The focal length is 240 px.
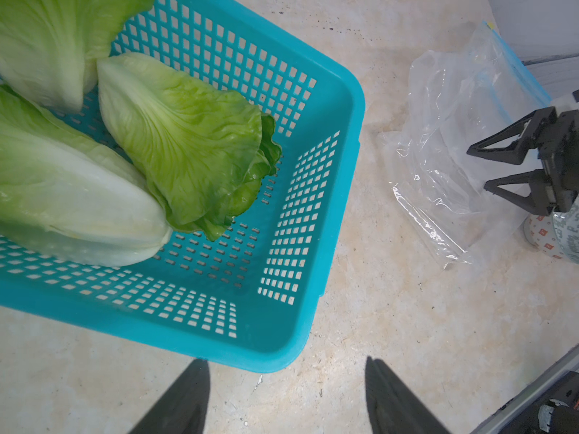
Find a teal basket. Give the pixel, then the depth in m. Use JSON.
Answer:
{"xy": [358, 113], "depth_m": 0.237}

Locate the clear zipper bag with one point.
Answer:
(452, 158)

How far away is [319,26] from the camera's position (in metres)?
0.368

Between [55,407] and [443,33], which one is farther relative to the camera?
[443,33]

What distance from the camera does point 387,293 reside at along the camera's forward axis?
1.072 feet

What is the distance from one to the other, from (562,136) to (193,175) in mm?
378

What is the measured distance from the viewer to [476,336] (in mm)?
362

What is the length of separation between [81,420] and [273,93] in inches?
13.64

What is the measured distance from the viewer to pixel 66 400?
203mm

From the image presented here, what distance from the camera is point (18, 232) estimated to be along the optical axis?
161mm

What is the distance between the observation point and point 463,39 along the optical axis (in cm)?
46.4

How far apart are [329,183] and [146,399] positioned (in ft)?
0.860

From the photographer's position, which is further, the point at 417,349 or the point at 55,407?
the point at 417,349

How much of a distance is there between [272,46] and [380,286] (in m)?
0.286

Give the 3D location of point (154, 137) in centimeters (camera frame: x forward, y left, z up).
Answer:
(19.5, 10.8, 5.9)

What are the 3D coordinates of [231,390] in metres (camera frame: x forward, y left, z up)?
(0.247, 0.062, -0.172)

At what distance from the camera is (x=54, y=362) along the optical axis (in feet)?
0.674

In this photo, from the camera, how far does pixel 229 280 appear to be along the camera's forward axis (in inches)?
10.51

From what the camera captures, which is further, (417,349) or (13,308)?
(417,349)
